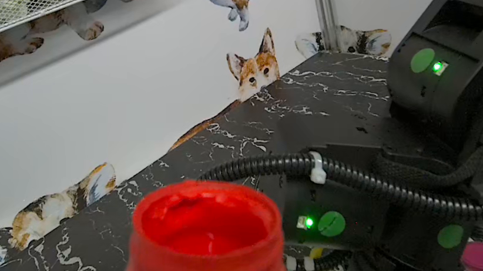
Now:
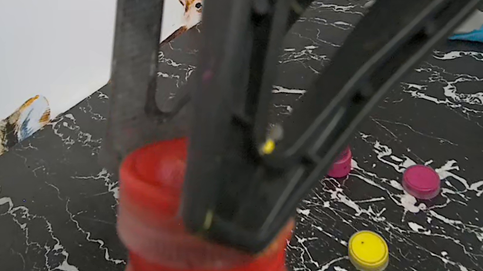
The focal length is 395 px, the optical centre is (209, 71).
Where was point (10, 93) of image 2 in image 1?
[83, 160]
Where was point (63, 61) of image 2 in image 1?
[129, 131]
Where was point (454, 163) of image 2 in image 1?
out of view
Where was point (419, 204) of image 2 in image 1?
out of view
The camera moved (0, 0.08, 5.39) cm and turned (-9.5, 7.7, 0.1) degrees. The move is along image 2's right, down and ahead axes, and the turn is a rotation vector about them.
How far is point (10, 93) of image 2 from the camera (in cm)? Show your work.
Same point in image 1: (83, 160)
Lens distortion: small, but non-square pixels can throw off triangulation
Depth ≈ 65.5 cm
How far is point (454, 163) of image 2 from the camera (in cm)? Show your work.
Same point in image 1: out of view, so can't triangulate
Depth ≈ 41.6 cm
